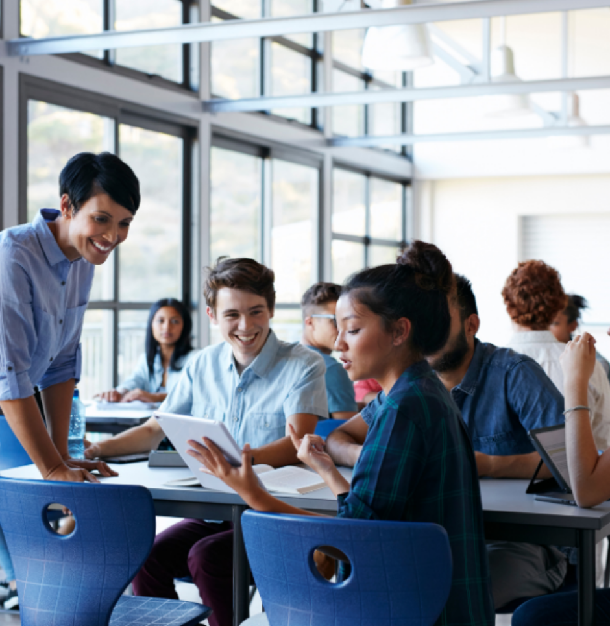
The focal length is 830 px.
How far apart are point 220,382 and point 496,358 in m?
0.88

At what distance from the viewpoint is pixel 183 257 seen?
6250 mm

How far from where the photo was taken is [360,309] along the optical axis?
5.29 feet

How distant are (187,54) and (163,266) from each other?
1.63m

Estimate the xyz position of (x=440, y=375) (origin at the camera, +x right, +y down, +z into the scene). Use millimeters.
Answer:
(374, 171, 2271)

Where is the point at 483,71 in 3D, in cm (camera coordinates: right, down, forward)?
(138, -187, 639)

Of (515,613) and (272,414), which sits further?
(272,414)

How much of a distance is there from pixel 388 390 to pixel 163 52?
5.00 m

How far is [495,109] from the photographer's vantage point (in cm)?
576

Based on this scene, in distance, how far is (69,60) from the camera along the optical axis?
497 cm

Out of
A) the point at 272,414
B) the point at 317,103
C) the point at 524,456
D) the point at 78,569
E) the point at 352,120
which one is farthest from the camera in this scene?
the point at 352,120

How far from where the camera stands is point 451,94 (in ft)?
17.8

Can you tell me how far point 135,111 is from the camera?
5613mm

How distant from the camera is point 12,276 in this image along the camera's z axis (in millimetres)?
2039

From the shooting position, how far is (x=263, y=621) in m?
1.82

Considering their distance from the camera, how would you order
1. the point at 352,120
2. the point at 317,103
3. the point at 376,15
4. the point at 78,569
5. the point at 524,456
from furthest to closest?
the point at 352,120 > the point at 317,103 > the point at 376,15 > the point at 524,456 > the point at 78,569

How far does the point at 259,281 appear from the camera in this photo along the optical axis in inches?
100

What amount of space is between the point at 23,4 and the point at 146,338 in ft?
6.60

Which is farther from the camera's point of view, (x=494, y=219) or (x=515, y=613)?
(x=494, y=219)

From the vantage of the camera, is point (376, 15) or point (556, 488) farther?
point (376, 15)

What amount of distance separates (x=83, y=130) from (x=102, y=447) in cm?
323

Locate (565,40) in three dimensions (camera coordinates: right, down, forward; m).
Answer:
(2.18, -2.28, 6.91)

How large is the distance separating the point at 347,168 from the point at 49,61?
4.51 m
